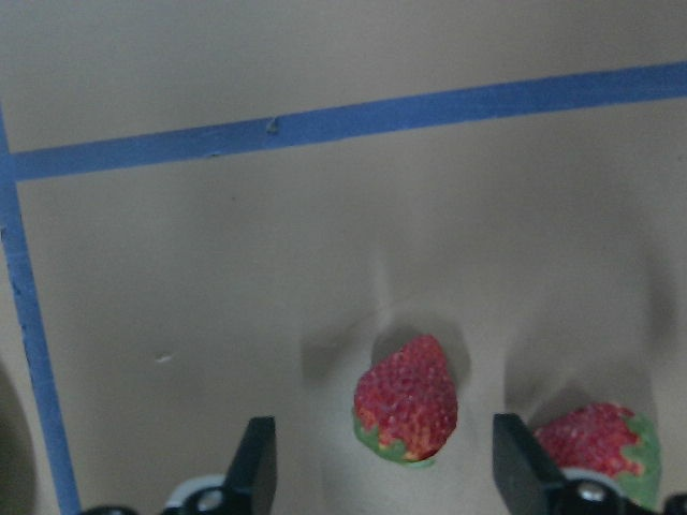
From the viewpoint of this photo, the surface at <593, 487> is 10.6 centimeters away.
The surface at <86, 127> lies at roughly 16.6 centimeters from the camera.
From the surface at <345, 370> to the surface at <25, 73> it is 14.6 centimeters.
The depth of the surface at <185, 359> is 17.5 centimeters.
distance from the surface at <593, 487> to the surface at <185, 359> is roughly 13.0 centimeters
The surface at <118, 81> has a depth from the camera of 16.2 centimeters.
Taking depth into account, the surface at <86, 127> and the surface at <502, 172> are 13.6 centimeters apart.
